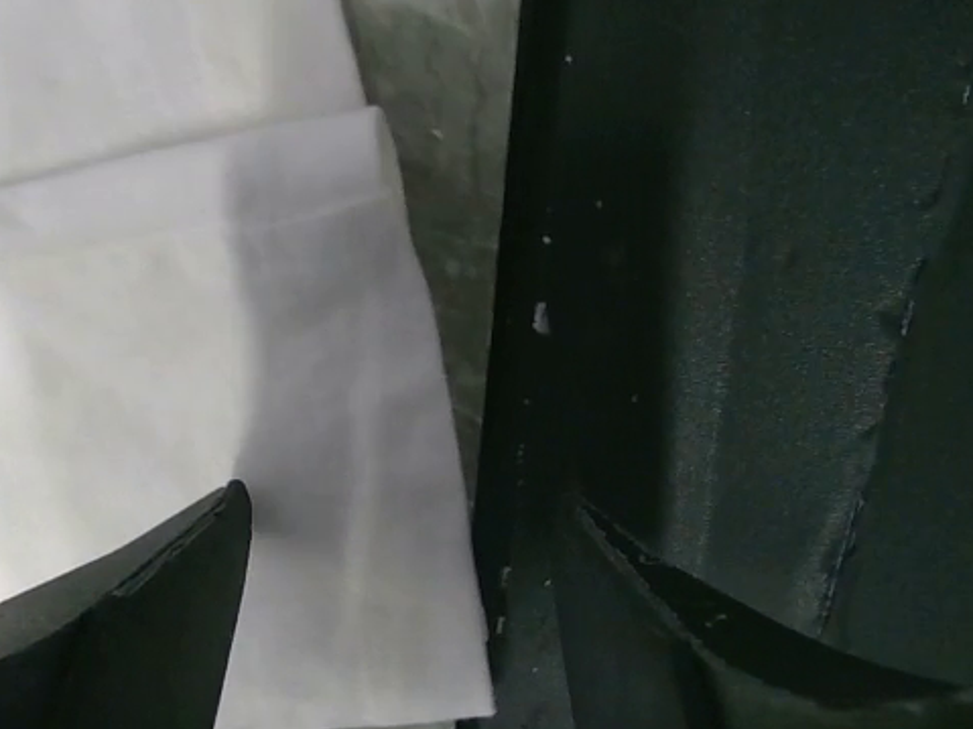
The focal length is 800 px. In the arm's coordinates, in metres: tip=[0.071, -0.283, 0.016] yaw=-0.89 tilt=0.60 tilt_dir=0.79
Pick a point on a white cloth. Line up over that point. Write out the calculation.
White cloth: at (33, 358)
Where the gripper would land: (401, 499)
Error right in the image ~ -0.069 m
Error up in the image ~ 0.026 m
Image right, in the arm's axes = (cos(yaw), sin(yaw)) = (cos(-0.89), sin(-0.89)) = (0.629, -0.777)
Image up, in the arm's axes = (-sin(yaw), cos(yaw)) = (0.777, 0.629)
Move = error right * image right + error up * image up = -0.069 * (0.629, -0.777) + 0.026 * (0.777, 0.629) = (-0.023, 0.070) m
New position = tip + move = (0.071, -0.283) + (-0.023, 0.070) = (0.048, -0.213) m
Length of the move = sqrt((-0.023)**2 + 0.070**2) = 0.074 m
Lined up to begin with (within 0.02 m)? 0.074 >= 0.02, so no
